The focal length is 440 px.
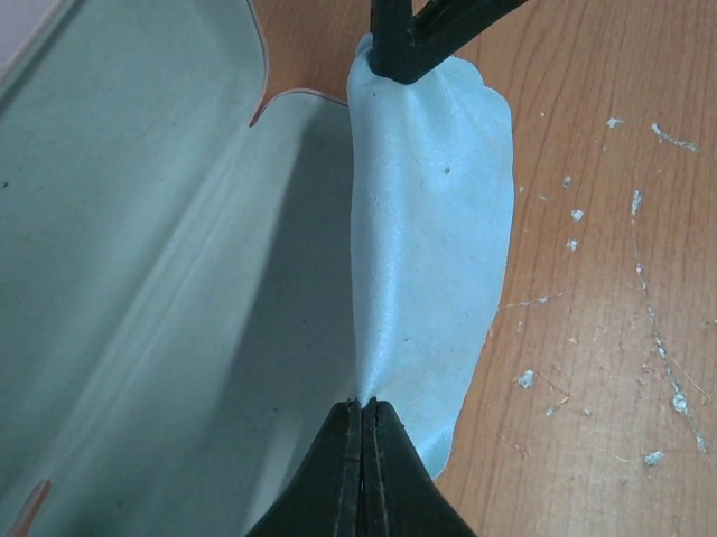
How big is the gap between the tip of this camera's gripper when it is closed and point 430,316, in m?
0.040

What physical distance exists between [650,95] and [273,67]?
154 millimetres

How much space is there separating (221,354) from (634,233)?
0.153 meters

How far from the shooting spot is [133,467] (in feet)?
0.429

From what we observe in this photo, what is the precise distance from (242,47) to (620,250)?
5.80 inches

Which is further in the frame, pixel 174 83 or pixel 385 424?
pixel 174 83

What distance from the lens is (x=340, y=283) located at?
14.9cm

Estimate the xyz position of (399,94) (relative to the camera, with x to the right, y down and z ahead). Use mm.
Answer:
(14, -55, 138)

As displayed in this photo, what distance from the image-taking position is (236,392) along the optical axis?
138 millimetres

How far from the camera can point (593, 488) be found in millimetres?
136

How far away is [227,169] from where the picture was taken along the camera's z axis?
0.151 m

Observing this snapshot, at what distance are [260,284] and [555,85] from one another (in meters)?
0.142

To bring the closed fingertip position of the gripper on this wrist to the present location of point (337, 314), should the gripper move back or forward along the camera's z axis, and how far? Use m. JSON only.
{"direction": "forward", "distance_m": 0.051}

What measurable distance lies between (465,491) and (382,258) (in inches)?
3.15

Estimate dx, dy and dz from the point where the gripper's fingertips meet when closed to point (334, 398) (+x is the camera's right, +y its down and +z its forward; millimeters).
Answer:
(-8, 6, 44)

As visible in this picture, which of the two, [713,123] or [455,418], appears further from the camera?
[713,123]

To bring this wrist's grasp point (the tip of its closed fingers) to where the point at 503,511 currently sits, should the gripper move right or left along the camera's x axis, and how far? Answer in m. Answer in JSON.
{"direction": "right", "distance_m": 0.044}

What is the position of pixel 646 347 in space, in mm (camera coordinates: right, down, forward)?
(100, 27, 149)

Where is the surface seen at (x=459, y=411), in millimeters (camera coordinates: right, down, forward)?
(32, 43, 132)

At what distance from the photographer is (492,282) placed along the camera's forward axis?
0.474 ft

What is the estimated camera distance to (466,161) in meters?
0.146

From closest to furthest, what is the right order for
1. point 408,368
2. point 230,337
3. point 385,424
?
point 385,424
point 408,368
point 230,337

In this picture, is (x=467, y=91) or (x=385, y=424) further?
(x=467, y=91)

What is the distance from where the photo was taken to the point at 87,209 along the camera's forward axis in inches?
4.55

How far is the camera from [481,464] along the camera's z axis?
0.446 ft

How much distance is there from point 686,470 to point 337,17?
0.681ft

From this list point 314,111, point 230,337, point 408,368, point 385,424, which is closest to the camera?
point 385,424
